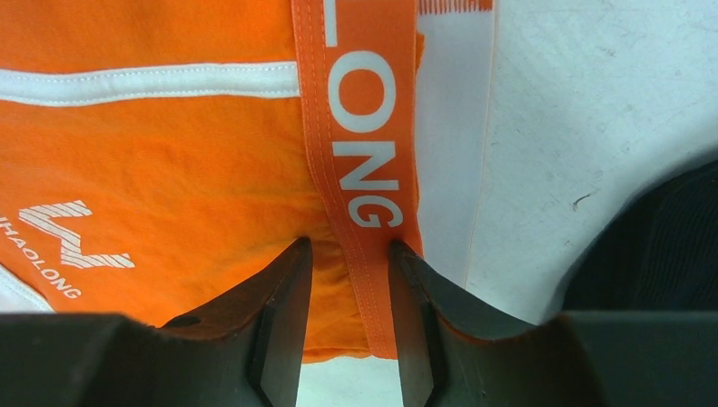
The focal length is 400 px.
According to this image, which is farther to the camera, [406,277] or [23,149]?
[23,149]

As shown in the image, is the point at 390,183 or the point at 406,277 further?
the point at 390,183

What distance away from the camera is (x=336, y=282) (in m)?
0.157

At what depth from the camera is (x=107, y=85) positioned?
0.113 metres

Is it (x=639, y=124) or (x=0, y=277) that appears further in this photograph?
(x=0, y=277)

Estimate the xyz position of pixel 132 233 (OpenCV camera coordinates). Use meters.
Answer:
(-0.086, 0.011, 0.148)

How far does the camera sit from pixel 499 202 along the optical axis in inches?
5.38

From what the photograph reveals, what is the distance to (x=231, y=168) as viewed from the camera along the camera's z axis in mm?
127

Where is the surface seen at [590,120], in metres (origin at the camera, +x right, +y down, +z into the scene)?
(0.069, -0.025, 0.117)

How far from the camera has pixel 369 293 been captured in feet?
0.522

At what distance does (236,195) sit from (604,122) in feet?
0.389

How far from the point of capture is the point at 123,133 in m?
0.122

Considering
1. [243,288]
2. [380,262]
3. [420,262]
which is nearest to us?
[243,288]

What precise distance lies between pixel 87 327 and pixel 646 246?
0.159 m

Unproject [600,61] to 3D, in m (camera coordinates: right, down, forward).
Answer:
(0.066, -0.039, 0.106)

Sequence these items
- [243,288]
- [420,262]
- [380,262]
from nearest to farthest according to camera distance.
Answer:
[243,288] < [420,262] < [380,262]

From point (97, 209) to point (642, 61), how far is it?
181 mm

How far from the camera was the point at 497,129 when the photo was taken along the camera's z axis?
0.394 ft

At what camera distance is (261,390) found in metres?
0.070

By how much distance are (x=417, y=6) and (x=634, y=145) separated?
8.1 centimetres

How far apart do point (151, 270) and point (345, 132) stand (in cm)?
10.4

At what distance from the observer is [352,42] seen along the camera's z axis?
0.329 feet

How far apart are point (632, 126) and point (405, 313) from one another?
0.089m
